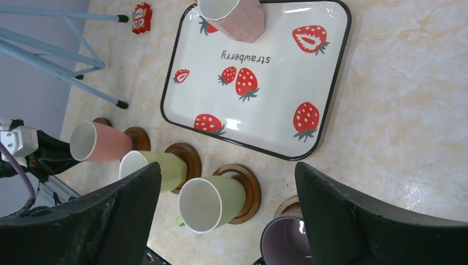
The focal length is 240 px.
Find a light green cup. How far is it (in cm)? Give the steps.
Location: (212, 211)
Edge pixels: (178, 204), (244, 204)
Size in pixels = 244 - 178 = 66 px
Real size ≈ 11.0 cm
Distance = focal length · real size / size in pixels = 240 · 11.0 / 66 = 40.0 cm
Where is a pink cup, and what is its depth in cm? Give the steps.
Location: (100, 143)
Edge pixels: (100, 161), (101, 124)
Size in pixels = √((101 - 100)² + (161 - 124)²) = 37 px
Real size ≈ 7.8 cm
Distance = focal length · real size / size in pixels = 240 · 7.8 / 37 = 50.6 cm
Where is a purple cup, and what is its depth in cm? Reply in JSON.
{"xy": [285, 248], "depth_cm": 36.4}
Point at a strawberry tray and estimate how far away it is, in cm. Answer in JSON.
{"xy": [248, 93], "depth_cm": 45.0}
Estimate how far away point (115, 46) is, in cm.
66.9
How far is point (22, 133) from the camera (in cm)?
38.5
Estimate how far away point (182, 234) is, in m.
0.506
